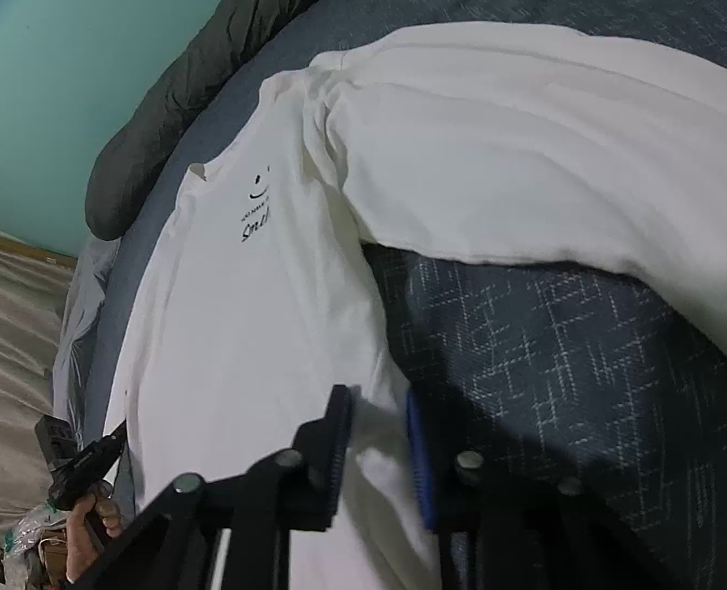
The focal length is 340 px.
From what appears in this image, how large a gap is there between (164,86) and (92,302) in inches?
33.63

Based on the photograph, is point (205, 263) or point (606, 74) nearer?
point (606, 74)

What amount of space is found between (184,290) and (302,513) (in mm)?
291

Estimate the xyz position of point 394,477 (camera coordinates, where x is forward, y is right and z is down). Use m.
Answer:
(0.108, 0.011, 0.066)

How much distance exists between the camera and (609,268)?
86mm

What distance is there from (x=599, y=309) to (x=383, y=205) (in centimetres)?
10.9

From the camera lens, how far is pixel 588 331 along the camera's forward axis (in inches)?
3.50

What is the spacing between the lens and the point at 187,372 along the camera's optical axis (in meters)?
0.249

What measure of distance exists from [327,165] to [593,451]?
20.3 centimetres

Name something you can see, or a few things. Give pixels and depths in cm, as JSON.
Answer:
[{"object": "white long-sleeved shirt", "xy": [249, 318], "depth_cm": 20.3}, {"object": "dark rolled quilt", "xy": [189, 74], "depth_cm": 63.2}, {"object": "bed cover", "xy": [596, 373], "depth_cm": 8.3}]

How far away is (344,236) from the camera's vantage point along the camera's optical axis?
0.164 metres

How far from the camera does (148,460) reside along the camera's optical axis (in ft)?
0.859

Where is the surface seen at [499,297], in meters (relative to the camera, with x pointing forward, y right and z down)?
(0.113, 0.048, 0.001)

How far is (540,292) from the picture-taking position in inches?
4.08

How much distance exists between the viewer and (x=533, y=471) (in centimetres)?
8.5

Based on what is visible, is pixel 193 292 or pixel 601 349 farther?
pixel 193 292

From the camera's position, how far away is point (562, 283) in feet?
0.326

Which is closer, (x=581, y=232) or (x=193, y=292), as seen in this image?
(x=581, y=232)
